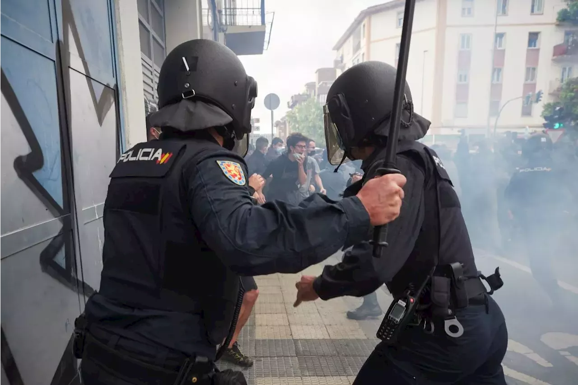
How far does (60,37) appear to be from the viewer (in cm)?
213

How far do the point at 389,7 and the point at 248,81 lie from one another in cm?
840

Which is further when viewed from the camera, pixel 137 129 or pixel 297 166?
pixel 297 166

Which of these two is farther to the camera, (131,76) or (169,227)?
(131,76)

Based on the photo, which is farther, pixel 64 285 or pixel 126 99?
pixel 126 99

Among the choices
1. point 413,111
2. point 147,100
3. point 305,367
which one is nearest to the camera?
point 413,111

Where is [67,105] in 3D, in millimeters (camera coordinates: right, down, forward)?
(-1242, -489, 2168)

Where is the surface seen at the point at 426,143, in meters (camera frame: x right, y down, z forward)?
(4.04, -1.45, 11.36)

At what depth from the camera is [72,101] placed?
2.24 m

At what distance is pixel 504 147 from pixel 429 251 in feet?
26.6

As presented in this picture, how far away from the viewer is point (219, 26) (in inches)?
433

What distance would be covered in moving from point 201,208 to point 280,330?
2.96m

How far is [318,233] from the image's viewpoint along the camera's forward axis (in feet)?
3.42

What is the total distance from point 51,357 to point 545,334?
413cm

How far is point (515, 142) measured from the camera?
7938 mm

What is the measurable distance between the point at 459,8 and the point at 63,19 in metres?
9.71

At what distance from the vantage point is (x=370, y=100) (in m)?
1.61

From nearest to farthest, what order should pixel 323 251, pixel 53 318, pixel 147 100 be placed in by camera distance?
1. pixel 323 251
2. pixel 53 318
3. pixel 147 100

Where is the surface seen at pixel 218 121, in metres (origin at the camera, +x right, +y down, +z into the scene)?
(-0.24, -0.24, 1.30)

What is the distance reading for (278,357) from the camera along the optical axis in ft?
10.4

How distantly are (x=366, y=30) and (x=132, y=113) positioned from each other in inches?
361

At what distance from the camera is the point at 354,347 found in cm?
339

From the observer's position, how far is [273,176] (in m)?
5.73
